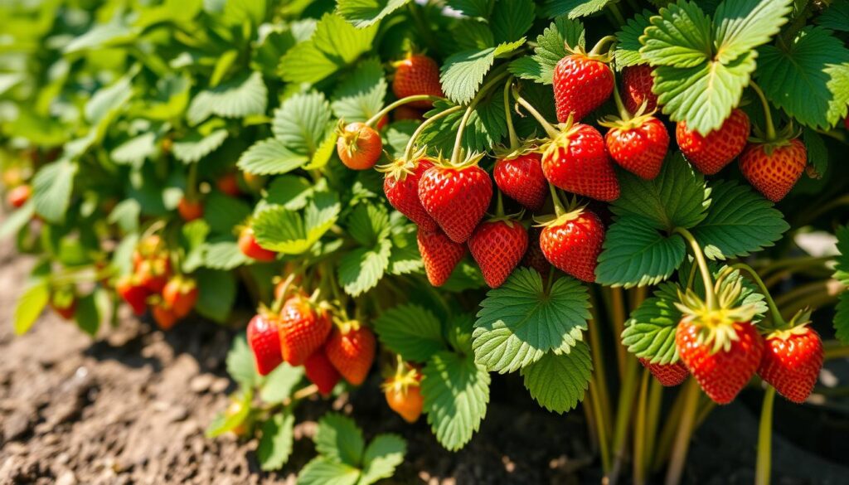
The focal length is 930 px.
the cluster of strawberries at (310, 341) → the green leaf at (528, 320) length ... 13.9 cm
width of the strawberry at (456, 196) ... 3.5 cm
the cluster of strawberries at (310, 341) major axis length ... 7.4 cm
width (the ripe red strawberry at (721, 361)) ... 3.7 cm
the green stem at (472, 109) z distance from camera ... 47.1 cm
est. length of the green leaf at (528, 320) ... 6.2 cm
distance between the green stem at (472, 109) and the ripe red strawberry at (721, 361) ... 17.3 cm
